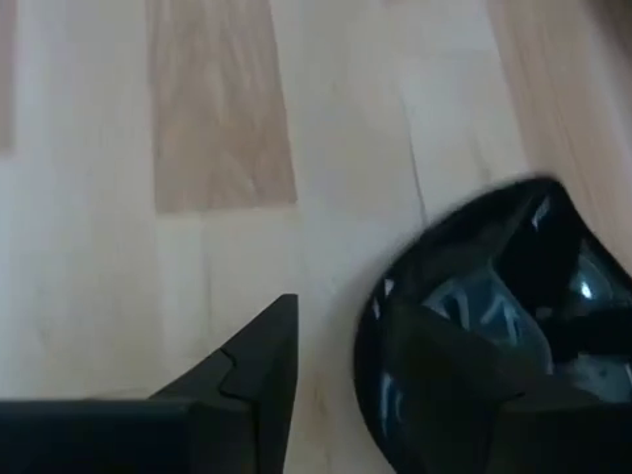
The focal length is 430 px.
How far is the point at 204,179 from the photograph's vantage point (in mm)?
144

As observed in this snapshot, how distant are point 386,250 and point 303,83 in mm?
68

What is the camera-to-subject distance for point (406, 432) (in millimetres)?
103

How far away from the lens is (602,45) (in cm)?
17.7

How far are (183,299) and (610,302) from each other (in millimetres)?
125

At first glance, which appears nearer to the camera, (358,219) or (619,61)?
(358,219)

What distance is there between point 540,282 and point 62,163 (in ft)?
0.502

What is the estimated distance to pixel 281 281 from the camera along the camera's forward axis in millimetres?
138

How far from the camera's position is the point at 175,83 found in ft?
0.499

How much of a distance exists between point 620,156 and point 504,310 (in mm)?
96

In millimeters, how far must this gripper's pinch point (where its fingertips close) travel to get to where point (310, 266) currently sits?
34

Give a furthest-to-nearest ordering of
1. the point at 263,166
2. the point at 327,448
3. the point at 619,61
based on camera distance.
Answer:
1. the point at 619,61
2. the point at 263,166
3. the point at 327,448

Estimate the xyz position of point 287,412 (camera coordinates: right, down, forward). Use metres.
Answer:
(-0.006, 0.036, 0.086)

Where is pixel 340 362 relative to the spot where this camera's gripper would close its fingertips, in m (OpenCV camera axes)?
(0.000, 0.020, 0.024)

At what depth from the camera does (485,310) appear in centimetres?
11.3

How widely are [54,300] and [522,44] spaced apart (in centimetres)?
19.4

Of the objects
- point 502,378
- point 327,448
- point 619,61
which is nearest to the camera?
point 502,378

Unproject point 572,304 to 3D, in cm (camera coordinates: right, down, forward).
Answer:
(7.1, 1.9, 12.0)

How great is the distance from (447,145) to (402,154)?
0.018m

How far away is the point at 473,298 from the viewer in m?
0.114

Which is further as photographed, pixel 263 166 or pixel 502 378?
pixel 263 166

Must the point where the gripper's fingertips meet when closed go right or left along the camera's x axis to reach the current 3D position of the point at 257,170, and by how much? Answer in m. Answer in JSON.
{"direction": "left", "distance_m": 0.027}

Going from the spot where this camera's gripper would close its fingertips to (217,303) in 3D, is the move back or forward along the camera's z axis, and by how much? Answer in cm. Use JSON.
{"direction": "forward", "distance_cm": 2.5}

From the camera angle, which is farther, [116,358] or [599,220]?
[599,220]

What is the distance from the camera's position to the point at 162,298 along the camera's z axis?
13.3cm

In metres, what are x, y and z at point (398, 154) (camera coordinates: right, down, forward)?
(0.029, -0.029, 0.154)

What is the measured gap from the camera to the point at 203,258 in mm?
137
